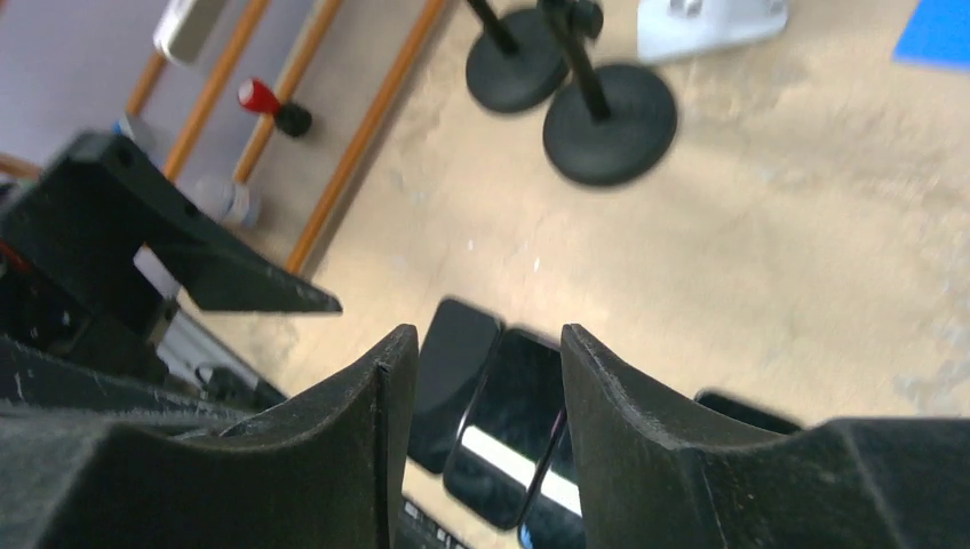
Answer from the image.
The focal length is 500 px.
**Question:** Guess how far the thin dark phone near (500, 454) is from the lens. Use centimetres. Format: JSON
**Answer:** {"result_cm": 39.2}

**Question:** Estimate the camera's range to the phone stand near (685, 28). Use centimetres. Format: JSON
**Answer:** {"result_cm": 40.1}

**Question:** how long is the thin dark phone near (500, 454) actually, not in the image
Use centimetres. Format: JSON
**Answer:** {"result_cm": 14.4}

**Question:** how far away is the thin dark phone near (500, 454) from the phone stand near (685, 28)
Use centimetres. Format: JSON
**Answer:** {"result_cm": 37.5}

